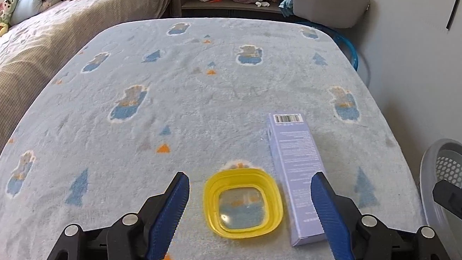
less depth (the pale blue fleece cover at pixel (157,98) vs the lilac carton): the lilac carton
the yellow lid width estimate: 0.07 m
